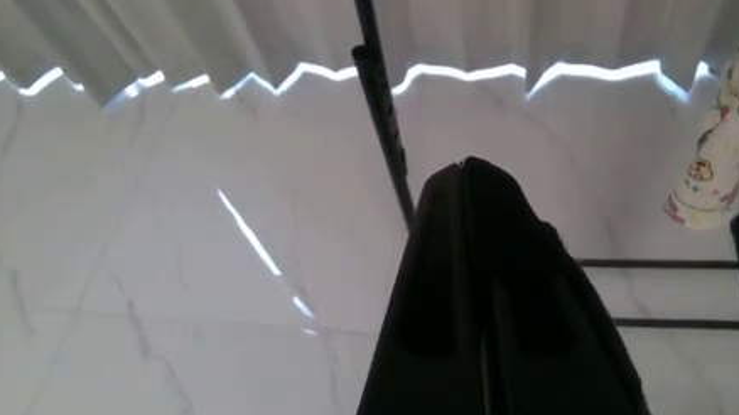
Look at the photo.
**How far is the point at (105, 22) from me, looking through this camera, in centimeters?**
167 centimeters.

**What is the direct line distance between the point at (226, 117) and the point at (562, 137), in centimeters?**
100 centimeters.

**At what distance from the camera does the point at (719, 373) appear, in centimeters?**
108 centimeters.

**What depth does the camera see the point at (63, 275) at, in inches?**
60 inches.

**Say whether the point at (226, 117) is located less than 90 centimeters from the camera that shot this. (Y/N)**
N.

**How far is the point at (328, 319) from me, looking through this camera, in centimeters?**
132 centimeters.

